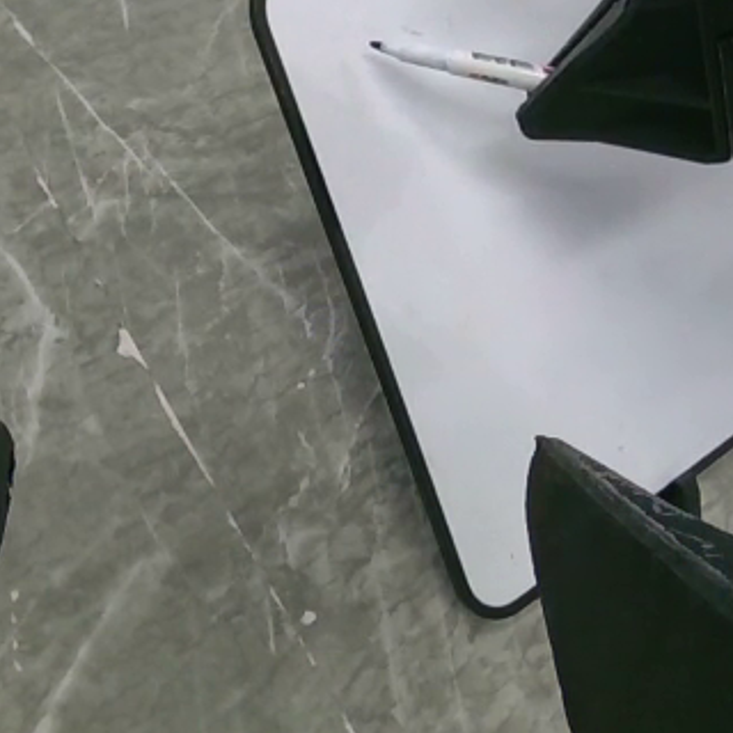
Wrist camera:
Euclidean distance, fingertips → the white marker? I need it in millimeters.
Roughly 243 millimeters.
